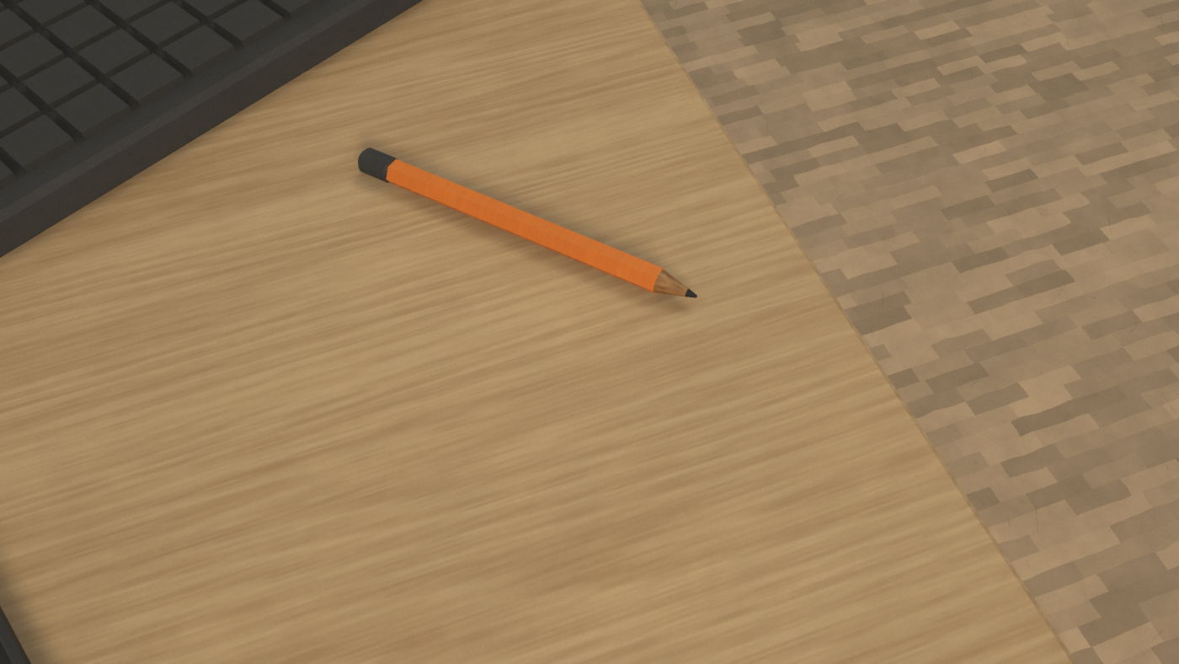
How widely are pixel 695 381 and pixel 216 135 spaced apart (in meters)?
0.174

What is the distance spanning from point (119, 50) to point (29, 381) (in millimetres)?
116

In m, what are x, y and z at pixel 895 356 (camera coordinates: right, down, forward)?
(0.283, 0.022, 1.033)

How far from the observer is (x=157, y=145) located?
0.337 metres

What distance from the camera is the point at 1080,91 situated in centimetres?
124.9

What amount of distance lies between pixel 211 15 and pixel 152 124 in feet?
0.161

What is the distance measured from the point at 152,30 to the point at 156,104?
3.3cm

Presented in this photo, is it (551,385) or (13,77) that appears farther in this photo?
(13,77)

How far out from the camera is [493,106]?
35.3 centimetres

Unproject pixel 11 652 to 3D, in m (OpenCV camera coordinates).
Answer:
(-0.123, 0.068, 0.238)

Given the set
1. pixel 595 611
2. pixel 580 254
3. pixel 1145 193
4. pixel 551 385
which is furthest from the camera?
pixel 1145 193

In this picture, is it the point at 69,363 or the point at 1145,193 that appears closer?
the point at 69,363

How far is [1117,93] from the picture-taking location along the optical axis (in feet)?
4.086

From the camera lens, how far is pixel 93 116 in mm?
331

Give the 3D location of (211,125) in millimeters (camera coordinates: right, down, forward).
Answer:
(-118, -64, 348)

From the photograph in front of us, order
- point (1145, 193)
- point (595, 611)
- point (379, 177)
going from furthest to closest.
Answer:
1. point (1145, 193)
2. point (379, 177)
3. point (595, 611)

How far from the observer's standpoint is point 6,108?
335 mm

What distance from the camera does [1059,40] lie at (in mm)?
1305

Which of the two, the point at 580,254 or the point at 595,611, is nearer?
the point at 595,611

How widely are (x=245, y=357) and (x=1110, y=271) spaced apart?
0.994 m

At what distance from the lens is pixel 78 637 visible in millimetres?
248

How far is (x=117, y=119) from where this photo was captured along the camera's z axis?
0.333 m

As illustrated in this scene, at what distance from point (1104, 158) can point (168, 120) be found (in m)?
1.088
